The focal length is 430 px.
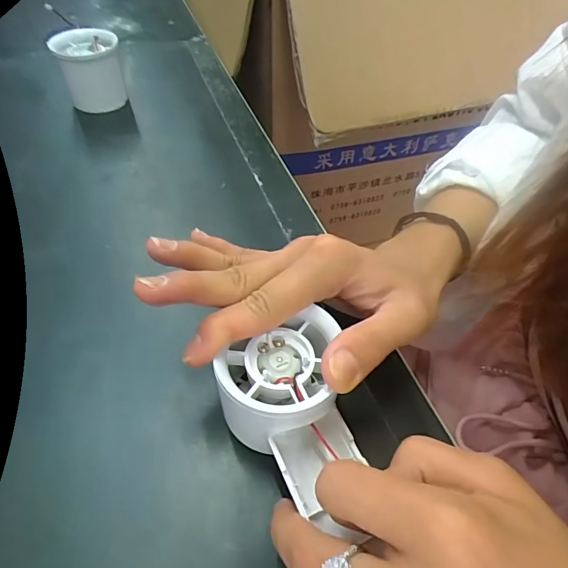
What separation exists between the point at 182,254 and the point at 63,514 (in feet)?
0.987

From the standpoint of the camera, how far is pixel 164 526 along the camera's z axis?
1.266 ft

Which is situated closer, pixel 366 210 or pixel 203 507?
pixel 203 507

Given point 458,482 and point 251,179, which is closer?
point 458,482

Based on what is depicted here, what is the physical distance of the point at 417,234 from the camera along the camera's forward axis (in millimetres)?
248

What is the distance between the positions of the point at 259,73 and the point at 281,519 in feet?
1.442

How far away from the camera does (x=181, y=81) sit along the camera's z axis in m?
0.440

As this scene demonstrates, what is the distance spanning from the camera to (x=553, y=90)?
273mm

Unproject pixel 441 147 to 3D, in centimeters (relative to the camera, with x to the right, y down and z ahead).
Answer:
(22.2, -19.3, 60.7)

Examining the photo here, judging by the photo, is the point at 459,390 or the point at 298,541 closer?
the point at 298,541

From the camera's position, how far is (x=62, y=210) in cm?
35.8

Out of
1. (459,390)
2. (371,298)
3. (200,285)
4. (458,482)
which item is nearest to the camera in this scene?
(458,482)

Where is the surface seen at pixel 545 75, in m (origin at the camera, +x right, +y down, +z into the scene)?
(0.165, -0.131, 0.271)

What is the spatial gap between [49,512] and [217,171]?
0.314m

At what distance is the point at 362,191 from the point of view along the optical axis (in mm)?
636

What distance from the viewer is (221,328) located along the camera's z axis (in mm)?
174

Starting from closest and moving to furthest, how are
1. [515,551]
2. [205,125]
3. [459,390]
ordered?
1. [515,551]
2. [459,390]
3. [205,125]

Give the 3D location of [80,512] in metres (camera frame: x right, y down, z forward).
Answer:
(-0.176, 0.197, 0.370)

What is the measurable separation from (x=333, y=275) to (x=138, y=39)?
46.5 cm

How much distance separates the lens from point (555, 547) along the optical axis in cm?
12.7

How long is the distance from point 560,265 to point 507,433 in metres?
0.163

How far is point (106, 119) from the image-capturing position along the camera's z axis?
0.388 m

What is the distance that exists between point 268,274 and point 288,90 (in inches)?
14.51
